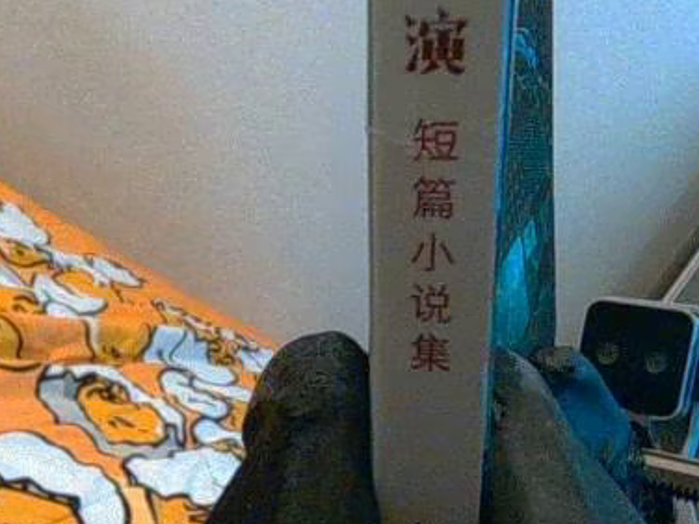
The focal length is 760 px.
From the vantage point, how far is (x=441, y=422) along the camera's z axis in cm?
6.4

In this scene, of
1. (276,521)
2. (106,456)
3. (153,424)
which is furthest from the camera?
(153,424)

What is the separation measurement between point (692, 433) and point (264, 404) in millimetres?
233

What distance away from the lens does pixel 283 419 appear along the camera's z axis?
2.91 inches

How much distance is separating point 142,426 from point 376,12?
77.7 centimetres

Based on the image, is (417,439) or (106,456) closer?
(417,439)

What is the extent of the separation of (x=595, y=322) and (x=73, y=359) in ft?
2.22

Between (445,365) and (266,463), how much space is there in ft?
0.06

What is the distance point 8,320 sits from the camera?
2.475 ft

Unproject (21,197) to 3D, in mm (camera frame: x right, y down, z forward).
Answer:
(-565, -110, 1293)

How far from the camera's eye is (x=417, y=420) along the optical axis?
6.4 cm

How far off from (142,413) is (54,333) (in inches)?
5.17

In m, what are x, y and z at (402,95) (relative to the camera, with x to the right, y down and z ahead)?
(0.004, -0.014, 0.062)

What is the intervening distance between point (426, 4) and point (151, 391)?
87.4 cm

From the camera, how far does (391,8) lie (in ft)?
0.20

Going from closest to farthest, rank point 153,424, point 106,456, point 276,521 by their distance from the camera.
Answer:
1. point 276,521
2. point 106,456
3. point 153,424

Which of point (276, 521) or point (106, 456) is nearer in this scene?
point (276, 521)

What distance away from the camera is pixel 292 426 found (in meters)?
0.07

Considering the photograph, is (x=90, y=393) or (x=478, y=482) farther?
(x=90, y=393)

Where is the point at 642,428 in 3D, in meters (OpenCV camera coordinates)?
(0.105, 0.060, 0.268)

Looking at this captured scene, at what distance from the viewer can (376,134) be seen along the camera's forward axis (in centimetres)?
6.4

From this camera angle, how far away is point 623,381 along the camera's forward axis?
0.27 m

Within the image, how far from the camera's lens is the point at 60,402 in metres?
0.72
